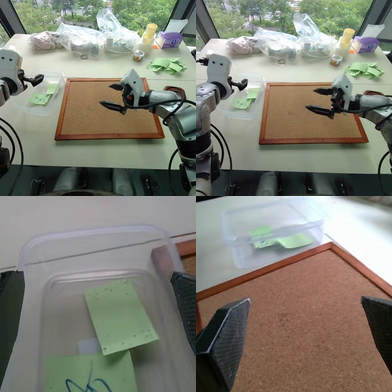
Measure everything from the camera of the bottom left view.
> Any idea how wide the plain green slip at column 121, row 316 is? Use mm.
Around 49 mm.
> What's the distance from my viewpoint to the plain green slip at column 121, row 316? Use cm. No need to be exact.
Around 20 cm.
